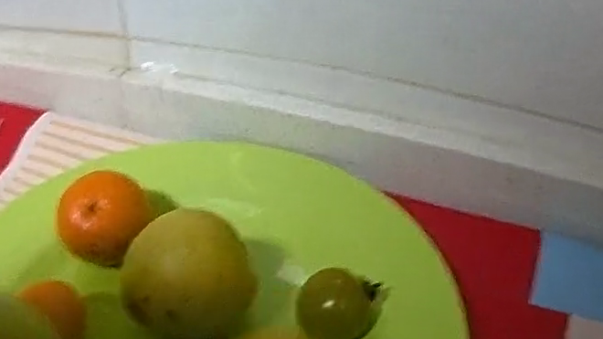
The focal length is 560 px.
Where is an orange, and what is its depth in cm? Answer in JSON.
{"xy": [101, 208], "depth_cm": 22.5}
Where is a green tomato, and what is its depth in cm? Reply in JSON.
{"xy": [335, 303], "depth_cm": 19.9}
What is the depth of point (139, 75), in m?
0.30
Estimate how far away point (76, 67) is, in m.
0.31
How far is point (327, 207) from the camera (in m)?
0.25
